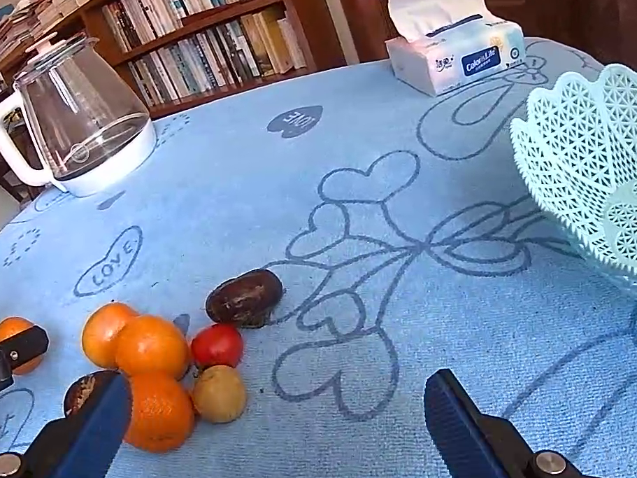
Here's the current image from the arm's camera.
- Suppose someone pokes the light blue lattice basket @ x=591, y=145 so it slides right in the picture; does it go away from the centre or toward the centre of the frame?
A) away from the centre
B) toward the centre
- A)
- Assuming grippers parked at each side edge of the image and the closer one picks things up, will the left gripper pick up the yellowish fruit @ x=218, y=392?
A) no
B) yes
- B)
